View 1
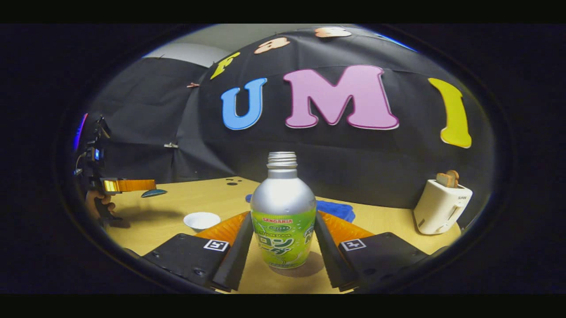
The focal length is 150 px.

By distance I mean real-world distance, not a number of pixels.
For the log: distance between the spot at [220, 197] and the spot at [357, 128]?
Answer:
approx. 57.9cm
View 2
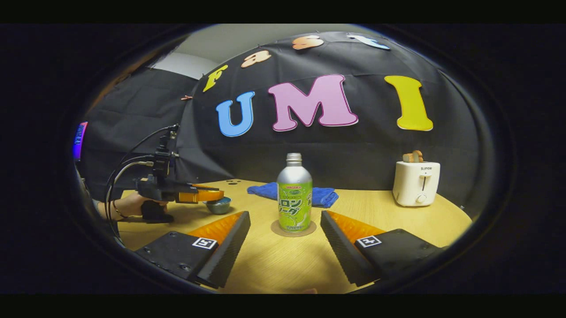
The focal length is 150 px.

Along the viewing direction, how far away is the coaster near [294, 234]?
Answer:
approx. 26.5cm
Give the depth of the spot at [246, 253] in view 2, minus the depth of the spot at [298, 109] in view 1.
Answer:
-28.0cm
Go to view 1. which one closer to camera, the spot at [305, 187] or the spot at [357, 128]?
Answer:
the spot at [305, 187]
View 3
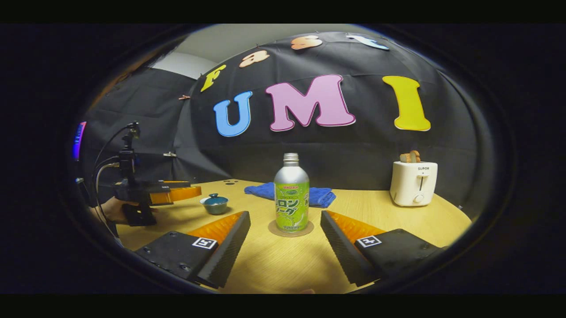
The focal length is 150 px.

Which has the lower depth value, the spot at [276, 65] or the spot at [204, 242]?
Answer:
the spot at [204, 242]
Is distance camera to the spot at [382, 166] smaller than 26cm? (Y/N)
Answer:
N
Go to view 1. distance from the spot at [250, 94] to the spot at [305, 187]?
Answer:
approx. 58.3cm
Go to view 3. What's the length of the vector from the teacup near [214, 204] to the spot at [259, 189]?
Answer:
approx. 24.9cm
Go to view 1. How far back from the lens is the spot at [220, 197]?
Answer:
approx. 51.1cm
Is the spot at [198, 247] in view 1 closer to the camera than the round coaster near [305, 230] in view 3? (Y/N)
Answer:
Y
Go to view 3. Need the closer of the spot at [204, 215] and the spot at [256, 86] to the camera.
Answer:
the spot at [204, 215]
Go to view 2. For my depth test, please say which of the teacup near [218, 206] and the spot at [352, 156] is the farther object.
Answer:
the spot at [352, 156]
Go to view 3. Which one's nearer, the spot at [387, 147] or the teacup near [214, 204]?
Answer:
the teacup near [214, 204]
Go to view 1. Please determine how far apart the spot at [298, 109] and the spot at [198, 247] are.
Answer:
approx. 51.4cm
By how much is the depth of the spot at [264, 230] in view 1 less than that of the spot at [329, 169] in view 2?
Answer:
47.5cm
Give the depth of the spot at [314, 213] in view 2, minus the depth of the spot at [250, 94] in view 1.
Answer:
-17.3cm
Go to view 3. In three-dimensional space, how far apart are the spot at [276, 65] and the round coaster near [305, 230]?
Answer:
approx. 80.3cm
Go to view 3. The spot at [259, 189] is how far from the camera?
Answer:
approx. 56.5cm
